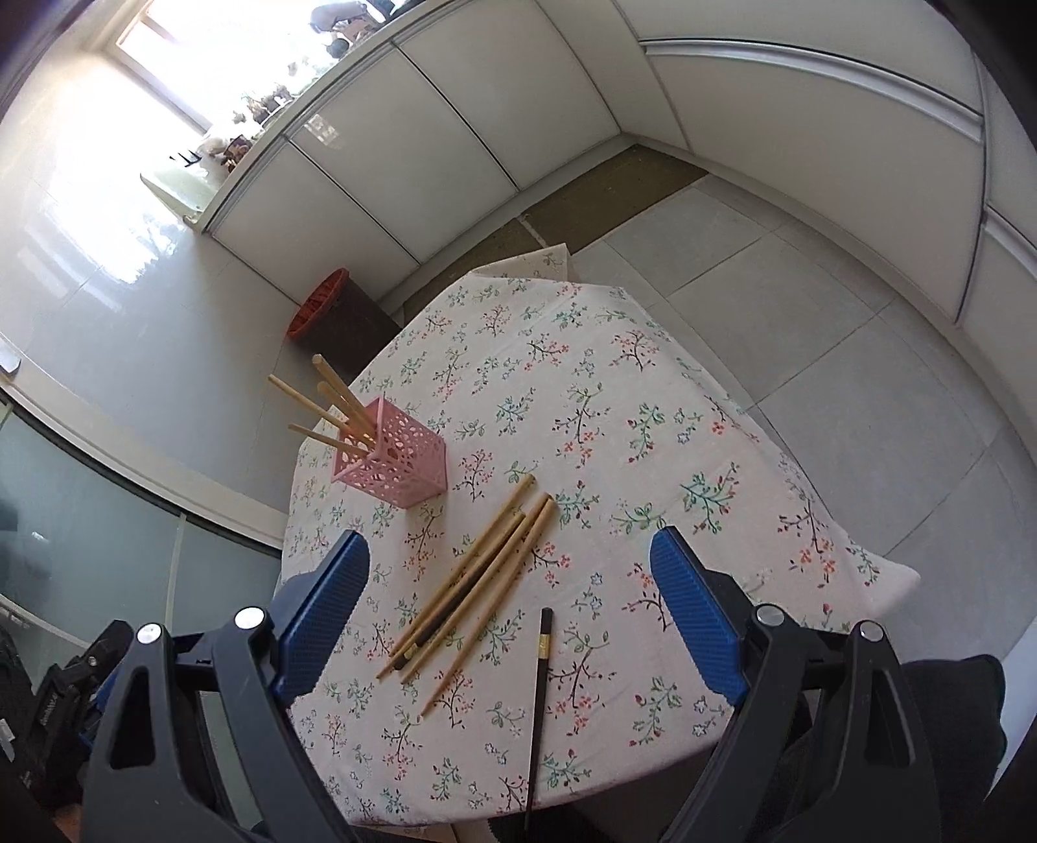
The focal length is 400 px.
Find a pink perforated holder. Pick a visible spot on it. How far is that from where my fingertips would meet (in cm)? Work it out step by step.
Where the fingertips would meet: pixel (514, 539), depth ~ 12.9 cm
Pink perforated holder: pixel (405, 472), depth ~ 37.9 cm
Forward = object depth - fingertip depth = 37.9 - 12.9 = 25.0 cm
Right of the fingertips ~ -10.4 cm
Down from the fingertips ~ 0.6 cm
Straight-line distance = sqrt(forward**2 + right**2 + down**2) = sqrt(25.0**2 + (-10.4)**2 + 0.6**2) = 27.1 cm
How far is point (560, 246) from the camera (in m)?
0.603
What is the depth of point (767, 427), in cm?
49.0
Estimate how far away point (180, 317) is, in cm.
69.8
